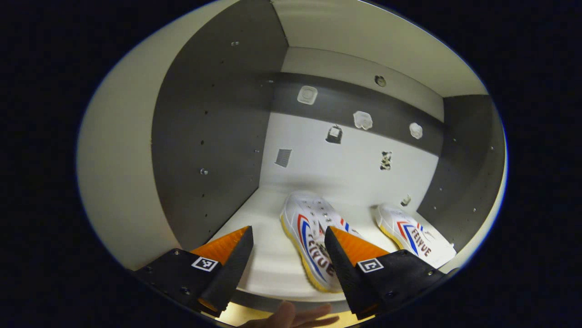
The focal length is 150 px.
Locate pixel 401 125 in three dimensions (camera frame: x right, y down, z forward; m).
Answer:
(0.274, -0.113, 0.272)

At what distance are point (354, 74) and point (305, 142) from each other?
23.3 cm

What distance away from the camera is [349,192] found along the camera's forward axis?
1.114ft

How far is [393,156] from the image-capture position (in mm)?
296

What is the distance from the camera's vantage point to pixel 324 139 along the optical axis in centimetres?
31.4

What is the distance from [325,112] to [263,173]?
0.709ft

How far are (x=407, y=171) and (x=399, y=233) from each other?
21.4 centimetres

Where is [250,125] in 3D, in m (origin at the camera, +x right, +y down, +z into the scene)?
(-0.065, -0.073, 0.219)

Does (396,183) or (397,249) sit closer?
(397,249)

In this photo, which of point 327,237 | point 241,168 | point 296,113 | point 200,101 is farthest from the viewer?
point 296,113

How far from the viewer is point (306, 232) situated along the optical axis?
15.1cm

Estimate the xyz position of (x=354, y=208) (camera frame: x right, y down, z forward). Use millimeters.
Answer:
(160, 122, 326)

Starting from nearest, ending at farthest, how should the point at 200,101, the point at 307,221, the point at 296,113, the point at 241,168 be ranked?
the point at 200,101
the point at 307,221
the point at 241,168
the point at 296,113

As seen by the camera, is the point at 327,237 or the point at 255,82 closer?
the point at 327,237

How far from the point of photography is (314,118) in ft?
0.99

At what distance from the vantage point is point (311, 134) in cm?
31.2

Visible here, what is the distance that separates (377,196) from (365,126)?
20.6cm

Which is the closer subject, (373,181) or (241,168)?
(241,168)

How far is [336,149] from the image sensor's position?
317 millimetres

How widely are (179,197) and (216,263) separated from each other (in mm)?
71

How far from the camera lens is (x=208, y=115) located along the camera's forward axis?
11.3 cm

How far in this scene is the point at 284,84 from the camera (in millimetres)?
283

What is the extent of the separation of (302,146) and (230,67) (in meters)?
0.24
